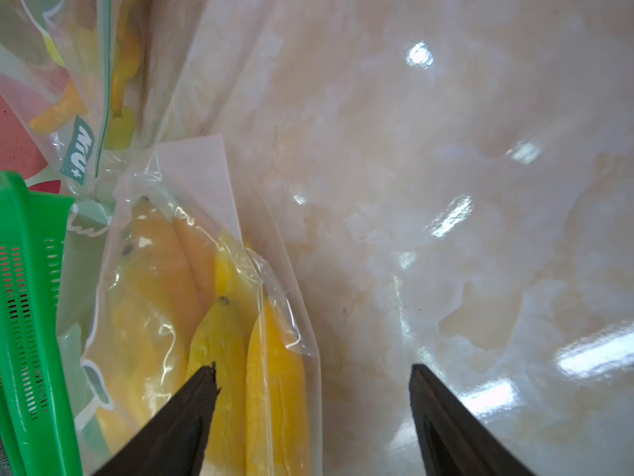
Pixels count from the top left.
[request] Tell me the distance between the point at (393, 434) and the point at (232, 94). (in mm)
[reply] A straight line from the point at (393, 434) to the point at (232, 94) would be 254 mm long.
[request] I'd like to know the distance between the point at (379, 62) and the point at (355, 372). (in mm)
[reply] Between the point at (379, 62) and the point at (355, 372), the distance is 181 mm.
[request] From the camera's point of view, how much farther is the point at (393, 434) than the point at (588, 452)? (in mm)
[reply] Subtracting the depth of the point at (588, 452) from that of the point at (393, 434) gives 48 mm.
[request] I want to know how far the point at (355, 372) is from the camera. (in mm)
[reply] Measured from the camera, the point at (355, 372) is 184 mm away.
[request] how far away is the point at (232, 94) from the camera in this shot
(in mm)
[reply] The point at (232, 94) is at a depth of 207 mm.
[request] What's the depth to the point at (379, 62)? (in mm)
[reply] The point at (379, 62) is at a depth of 149 mm.
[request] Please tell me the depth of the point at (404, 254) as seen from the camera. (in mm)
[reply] In this image, the depth of the point at (404, 254) is roughly 157 mm.
